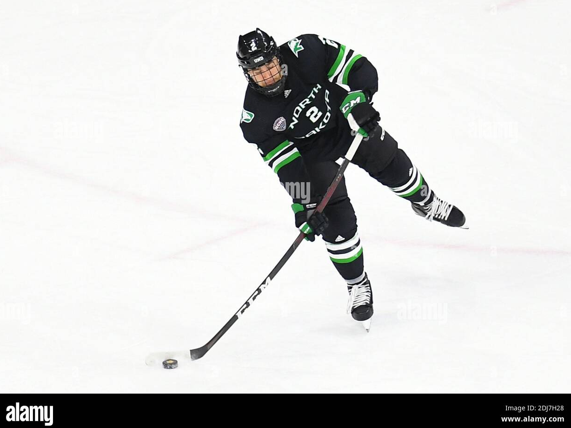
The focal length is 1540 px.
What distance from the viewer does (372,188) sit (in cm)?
1024

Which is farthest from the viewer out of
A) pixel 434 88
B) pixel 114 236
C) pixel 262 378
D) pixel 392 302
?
pixel 434 88

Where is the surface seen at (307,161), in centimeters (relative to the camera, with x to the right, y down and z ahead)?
(10, -25, 726)

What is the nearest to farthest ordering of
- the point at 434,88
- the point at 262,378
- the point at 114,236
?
1. the point at 262,378
2. the point at 114,236
3. the point at 434,88

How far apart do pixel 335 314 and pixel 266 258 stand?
1.50 metres

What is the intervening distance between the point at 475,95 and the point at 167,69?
8.18 feet

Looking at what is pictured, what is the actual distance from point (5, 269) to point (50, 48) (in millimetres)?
4120

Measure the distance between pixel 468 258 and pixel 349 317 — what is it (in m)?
1.38

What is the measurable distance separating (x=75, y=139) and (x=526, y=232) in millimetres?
3694

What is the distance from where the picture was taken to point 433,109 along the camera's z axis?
10844 mm

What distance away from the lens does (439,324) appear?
7.05m

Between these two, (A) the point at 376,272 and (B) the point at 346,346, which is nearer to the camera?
(B) the point at 346,346

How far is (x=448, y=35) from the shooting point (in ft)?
38.0

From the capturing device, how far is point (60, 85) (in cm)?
1194

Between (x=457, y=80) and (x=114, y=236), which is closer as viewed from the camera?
(x=114, y=236)

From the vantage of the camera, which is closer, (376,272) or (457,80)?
(376,272)

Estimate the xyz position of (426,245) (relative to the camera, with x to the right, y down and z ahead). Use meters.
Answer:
(0.82, 0.18, 9.01)

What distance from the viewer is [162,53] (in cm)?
1212

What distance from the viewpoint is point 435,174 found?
1011 cm

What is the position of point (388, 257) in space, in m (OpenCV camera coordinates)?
(0.59, 0.25, 8.81)

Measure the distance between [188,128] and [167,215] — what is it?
1.46 metres

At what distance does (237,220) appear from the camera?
9.80 metres

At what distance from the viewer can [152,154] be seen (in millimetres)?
10828
